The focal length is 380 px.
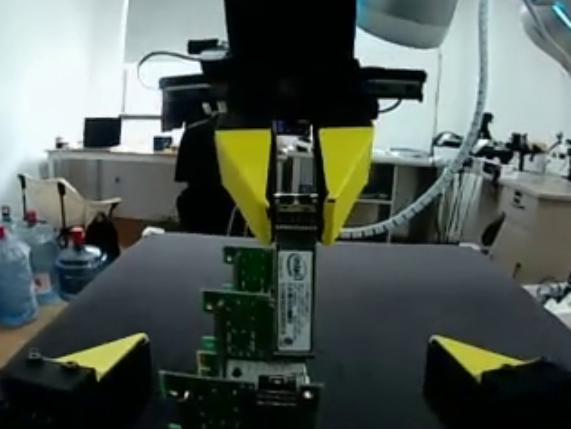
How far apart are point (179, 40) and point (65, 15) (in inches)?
40.26

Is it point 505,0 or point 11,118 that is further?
point 505,0

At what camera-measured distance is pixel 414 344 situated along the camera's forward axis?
0.413m

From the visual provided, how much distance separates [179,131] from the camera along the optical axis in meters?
2.724

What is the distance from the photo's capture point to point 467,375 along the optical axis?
8.2cm

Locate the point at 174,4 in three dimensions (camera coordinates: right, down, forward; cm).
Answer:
(-96.1, -179.4, 281.3)

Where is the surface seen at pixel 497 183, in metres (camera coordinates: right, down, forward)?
(1.252, -0.173, 1.991)

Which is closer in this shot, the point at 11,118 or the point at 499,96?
the point at 11,118

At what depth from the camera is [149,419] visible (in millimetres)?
278

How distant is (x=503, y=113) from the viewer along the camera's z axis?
9.010ft

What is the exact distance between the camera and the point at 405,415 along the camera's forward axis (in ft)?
0.979

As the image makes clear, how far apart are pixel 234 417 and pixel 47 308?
1.987m

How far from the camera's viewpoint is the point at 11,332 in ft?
4.635

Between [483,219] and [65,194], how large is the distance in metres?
2.466

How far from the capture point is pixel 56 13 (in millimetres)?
2245

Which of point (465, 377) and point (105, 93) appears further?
point (105, 93)

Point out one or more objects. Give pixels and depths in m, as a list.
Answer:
- port (279,384): 0.133 m

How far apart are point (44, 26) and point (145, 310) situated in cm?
275.8
